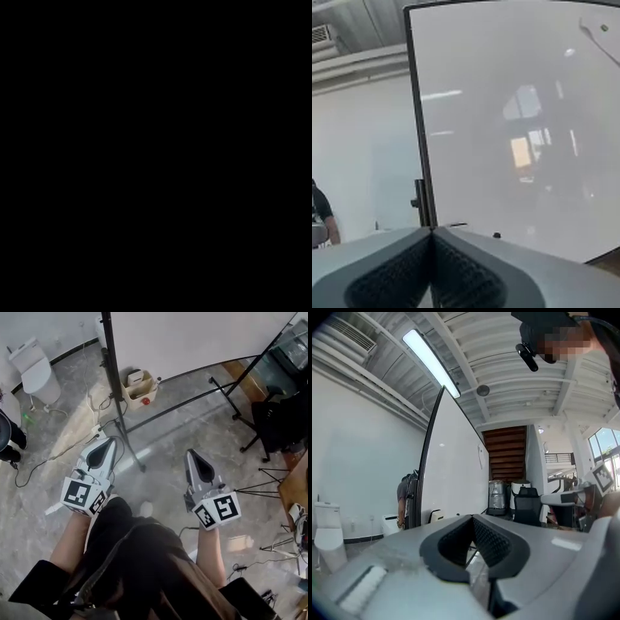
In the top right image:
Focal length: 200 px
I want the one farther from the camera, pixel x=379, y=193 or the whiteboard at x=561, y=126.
Pixel x=379, y=193 is the more distant one.
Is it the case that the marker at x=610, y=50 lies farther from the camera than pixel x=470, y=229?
Yes.
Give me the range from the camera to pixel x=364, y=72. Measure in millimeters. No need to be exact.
2388 millimeters from the camera.
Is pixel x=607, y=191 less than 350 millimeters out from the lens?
No.
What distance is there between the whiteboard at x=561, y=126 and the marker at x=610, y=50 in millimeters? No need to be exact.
Looks like 402 millimeters.
